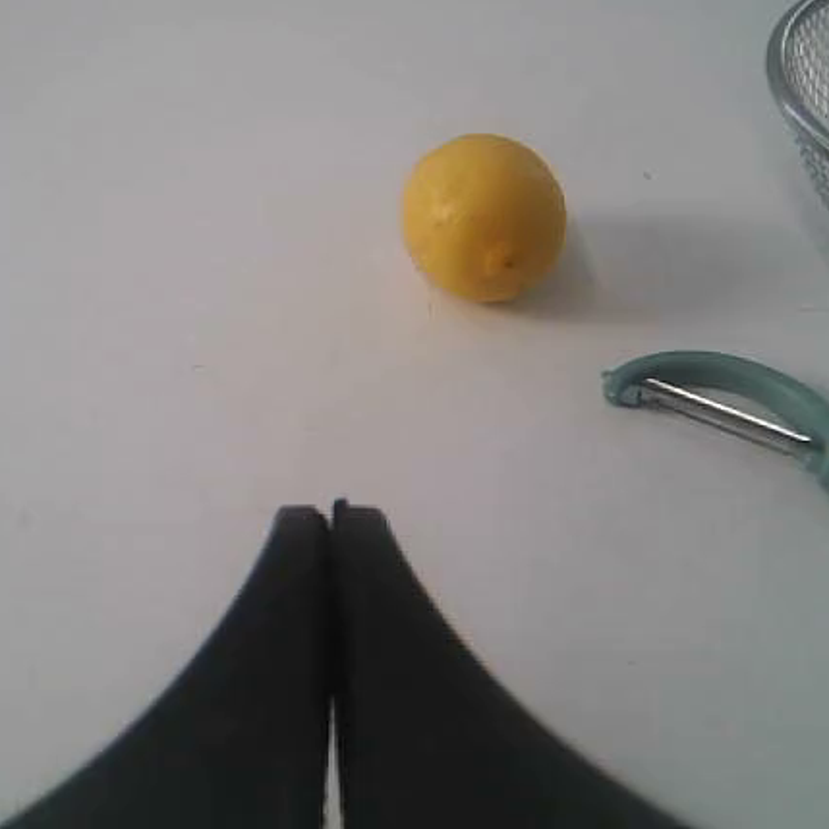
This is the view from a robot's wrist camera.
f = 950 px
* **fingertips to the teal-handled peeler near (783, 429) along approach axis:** 0.142 m
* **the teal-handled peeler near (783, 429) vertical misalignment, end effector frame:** 0.052 m down
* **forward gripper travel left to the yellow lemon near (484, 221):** 0.182 m
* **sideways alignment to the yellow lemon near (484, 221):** 0.049 m right
